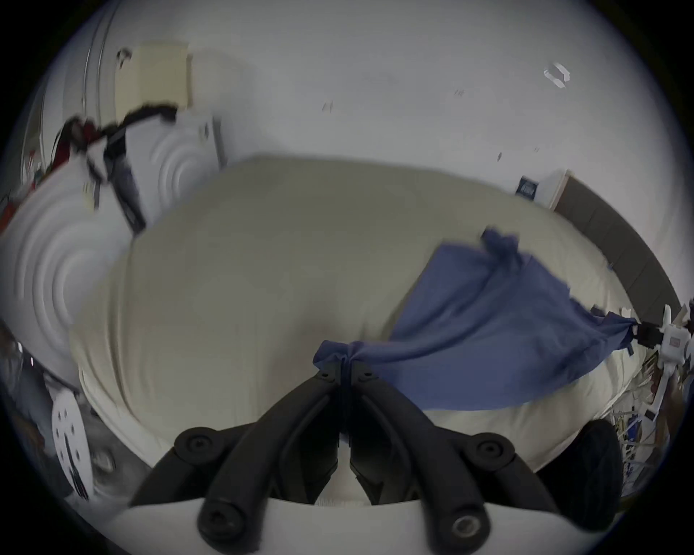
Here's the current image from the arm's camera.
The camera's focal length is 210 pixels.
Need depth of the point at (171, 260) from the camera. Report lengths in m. It's 0.321 meters away.
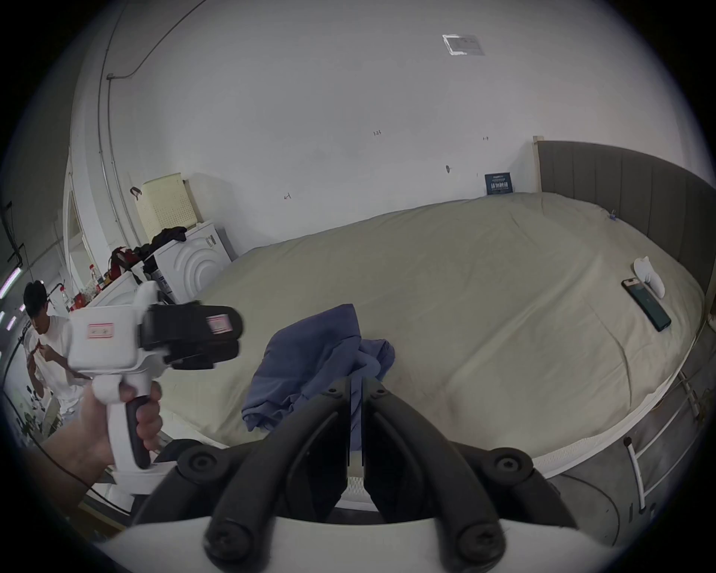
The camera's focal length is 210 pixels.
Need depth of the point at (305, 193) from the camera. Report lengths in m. It's 1.203 meters away.
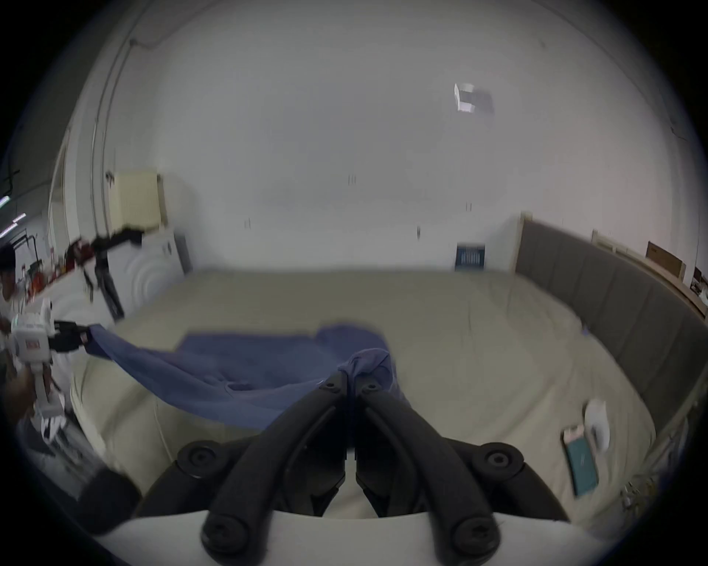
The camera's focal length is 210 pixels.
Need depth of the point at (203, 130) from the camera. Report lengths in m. It's 0.884 meters away.
